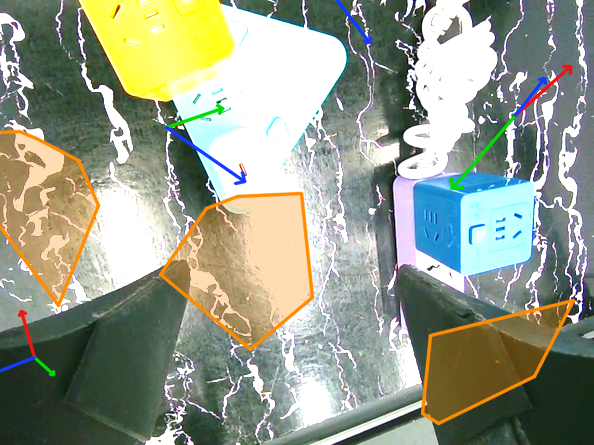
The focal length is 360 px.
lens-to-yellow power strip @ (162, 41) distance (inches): 6.7
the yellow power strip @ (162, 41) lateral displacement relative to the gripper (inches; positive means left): +2.5
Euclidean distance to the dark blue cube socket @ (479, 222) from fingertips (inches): 6.1
